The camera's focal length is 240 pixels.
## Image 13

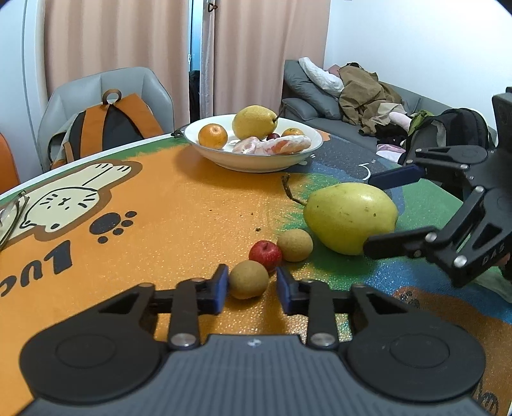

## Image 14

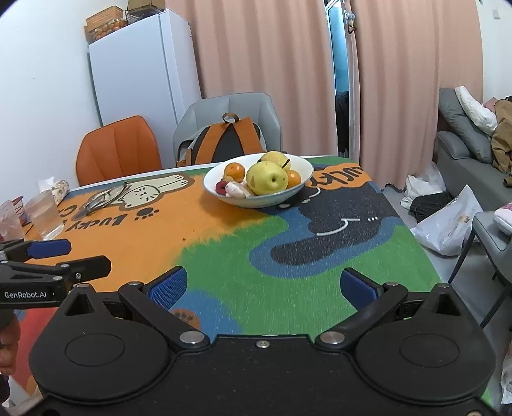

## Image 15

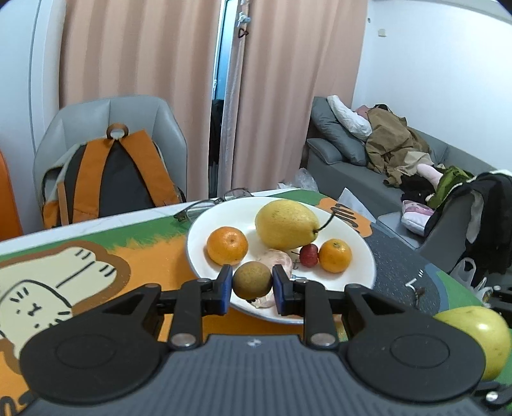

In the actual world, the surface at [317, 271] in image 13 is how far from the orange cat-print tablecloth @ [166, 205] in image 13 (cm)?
~16.3 cm
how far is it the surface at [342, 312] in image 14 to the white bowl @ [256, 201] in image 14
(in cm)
~21.1 cm
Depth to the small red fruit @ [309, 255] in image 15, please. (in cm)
~25.9 cm
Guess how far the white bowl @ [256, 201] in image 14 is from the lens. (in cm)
~36.5 cm
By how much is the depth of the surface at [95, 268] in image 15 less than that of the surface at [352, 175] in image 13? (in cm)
10.1 cm
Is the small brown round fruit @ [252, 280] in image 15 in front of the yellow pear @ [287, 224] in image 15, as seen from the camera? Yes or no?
Yes
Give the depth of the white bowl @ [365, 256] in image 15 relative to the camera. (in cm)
~24.6 cm
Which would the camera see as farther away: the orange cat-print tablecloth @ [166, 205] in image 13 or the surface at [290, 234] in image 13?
The orange cat-print tablecloth @ [166, 205] in image 13
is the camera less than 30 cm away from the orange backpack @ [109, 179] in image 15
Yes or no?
No
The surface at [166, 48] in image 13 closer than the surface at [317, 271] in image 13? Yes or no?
No
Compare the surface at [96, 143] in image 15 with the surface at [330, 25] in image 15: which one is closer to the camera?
The surface at [96, 143] in image 15
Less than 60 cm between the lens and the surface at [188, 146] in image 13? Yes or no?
Yes
